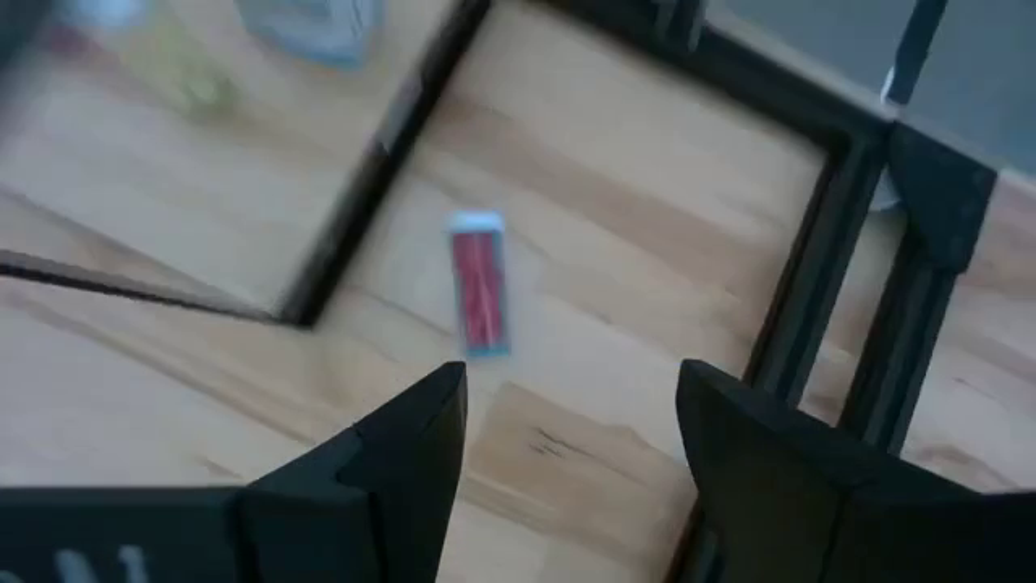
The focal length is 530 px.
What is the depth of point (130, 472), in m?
0.222
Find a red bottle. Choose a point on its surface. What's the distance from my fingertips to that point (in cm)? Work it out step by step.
Where the fingertips would meet: at (576, 384), depth ≈ 10.9 cm
Red bottle: at (476, 303), depth ≈ 24.0 cm
Ahead = object depth - fingertip depth = 24.0 - 10.9 = 13.1 cm
Right of the fingertips ≈ -3.3 cm
Down from the fingertips ≈ -1.5 cm
Total distance = sqrt(ahead^2 + right^2 + down^2) = sqrt(13.1^2 + (-3.3)^2 + (-1.5)^2) = 13.6 cm
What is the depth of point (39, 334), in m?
0.225
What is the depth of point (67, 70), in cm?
19.7
